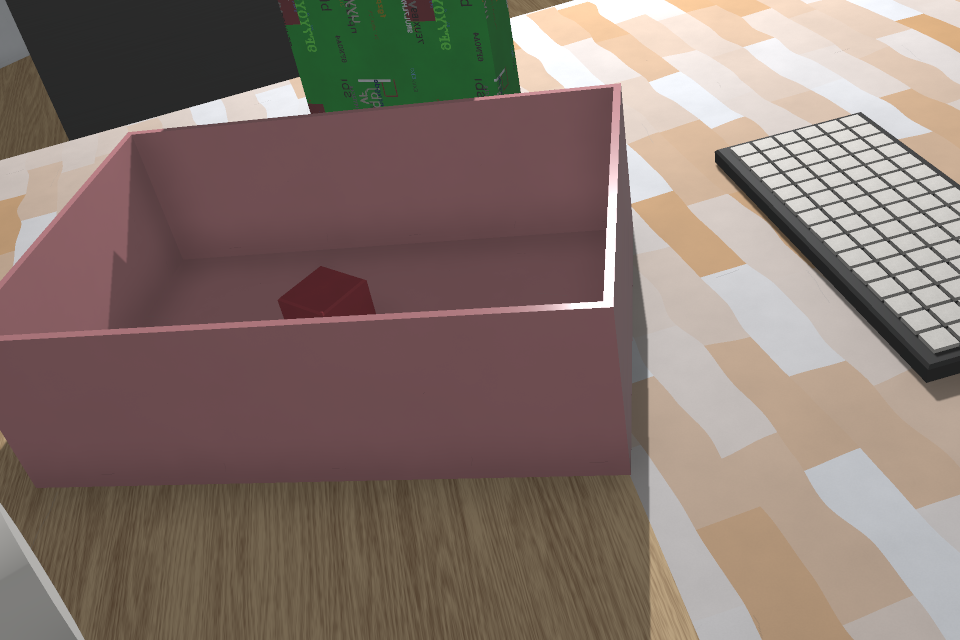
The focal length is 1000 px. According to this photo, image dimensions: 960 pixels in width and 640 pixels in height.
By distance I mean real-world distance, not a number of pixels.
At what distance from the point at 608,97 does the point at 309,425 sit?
12.36 inches

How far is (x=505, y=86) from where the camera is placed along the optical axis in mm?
856

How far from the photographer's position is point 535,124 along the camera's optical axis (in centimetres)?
72.0

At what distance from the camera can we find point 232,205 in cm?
79.7

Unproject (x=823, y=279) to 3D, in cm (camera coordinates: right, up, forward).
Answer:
(23.5, 2.8, 68.0)

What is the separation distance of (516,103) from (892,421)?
33.1 centimetres

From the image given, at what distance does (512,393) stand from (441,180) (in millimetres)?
268

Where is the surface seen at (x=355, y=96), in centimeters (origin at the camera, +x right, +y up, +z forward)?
(-11.2, 20.1, 89.5)

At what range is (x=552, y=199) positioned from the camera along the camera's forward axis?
0.757 metres

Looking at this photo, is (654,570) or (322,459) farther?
(322,459)

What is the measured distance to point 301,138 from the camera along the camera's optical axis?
0.752 metres

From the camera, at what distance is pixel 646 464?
0.572 m

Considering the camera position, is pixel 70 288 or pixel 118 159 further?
pixel 118 159

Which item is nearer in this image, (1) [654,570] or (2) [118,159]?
(1) [654,570]

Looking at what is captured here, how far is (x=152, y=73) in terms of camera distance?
2006 mm

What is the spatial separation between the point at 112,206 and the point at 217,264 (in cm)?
10.8

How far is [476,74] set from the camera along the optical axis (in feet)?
2.750

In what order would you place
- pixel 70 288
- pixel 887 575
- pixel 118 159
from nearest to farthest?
pixel 887 575, pixel 70 288, pixel 118 159

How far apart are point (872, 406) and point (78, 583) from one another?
1.538 ft

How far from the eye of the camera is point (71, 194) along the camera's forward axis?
3.225ft

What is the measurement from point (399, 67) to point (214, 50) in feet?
4.237

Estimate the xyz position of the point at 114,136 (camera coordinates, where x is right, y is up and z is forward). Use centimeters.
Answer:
(-39.7, 19.9, 108.1)

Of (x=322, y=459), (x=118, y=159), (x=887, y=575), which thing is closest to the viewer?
(x=887, y=575)
